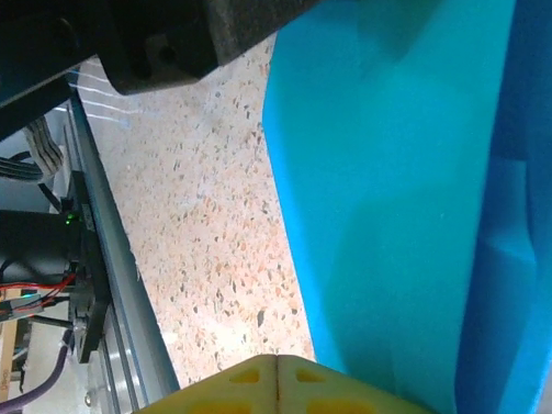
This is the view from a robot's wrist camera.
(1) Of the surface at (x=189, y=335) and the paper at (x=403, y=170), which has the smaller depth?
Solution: the paper at (x=403, y=170)
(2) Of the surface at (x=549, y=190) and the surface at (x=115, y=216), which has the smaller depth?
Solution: the surface at (x=549, y=190)
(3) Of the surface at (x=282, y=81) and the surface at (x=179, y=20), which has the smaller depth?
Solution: the surface at (x=179, y=20)
